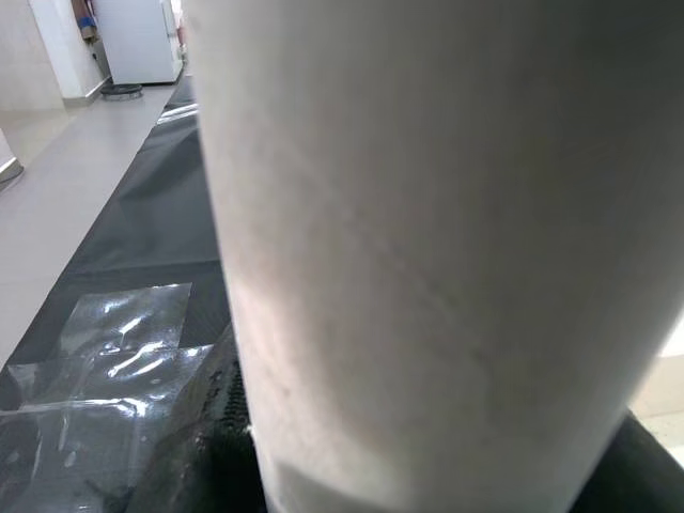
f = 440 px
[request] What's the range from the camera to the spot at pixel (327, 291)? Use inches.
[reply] 2.1 inches
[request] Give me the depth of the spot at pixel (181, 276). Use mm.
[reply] 380 millimetres
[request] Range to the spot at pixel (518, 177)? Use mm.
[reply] 43 millimetres
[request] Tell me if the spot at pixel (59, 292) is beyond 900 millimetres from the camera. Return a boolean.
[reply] false
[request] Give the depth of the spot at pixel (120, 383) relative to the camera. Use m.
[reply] 0.294 metres
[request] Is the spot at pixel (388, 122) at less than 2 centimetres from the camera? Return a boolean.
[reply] false
